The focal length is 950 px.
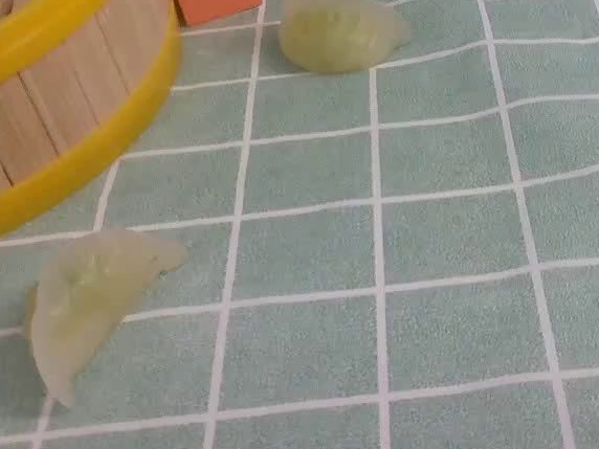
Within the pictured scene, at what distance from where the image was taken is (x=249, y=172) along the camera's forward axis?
34.5cm

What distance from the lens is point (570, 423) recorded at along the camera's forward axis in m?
0.25

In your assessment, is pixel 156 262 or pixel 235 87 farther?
pixel 235 87

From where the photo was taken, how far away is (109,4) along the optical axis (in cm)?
34.2

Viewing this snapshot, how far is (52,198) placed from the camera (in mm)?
348

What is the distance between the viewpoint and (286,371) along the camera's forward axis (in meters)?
0.28

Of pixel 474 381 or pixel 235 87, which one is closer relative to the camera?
pixel 474 381

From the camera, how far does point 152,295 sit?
0.31 m

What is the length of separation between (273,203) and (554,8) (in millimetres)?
150

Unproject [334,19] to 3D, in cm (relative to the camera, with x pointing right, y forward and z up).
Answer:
(1.4, 36.9, 8.0)

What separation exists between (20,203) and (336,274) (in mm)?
117

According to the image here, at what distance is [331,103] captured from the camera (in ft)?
1.20

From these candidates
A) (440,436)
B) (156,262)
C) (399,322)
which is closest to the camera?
(440,436)

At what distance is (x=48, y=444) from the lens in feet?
0.91

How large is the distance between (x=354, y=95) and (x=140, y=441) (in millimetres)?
158

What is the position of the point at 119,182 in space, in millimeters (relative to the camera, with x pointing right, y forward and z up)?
(-64, 354, 15)

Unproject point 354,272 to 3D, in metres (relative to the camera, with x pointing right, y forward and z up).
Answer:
(0.017, 0.300, -0.015)

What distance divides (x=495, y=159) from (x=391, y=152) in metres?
0.04

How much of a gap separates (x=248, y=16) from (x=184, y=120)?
7.3 centimetres

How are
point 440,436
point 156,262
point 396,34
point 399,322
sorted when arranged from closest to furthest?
1. point 440,436
2. point 399,322
3. point 156,262
4. point 396,34

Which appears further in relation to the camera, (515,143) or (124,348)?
(515,143)

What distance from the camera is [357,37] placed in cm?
36.8

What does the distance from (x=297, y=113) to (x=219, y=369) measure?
120mm
